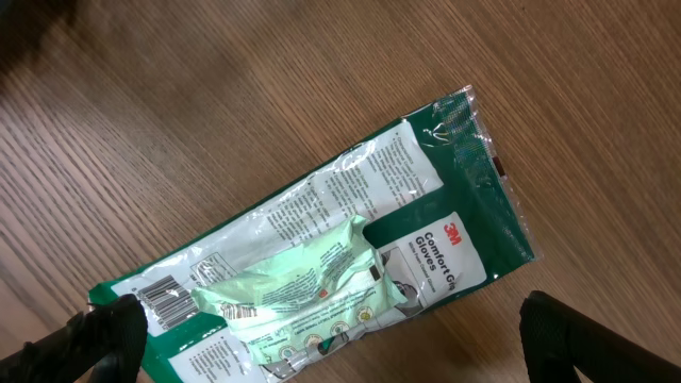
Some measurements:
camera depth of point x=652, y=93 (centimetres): 24.3
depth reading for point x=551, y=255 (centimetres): 26.0
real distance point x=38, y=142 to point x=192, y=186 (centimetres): 11.4
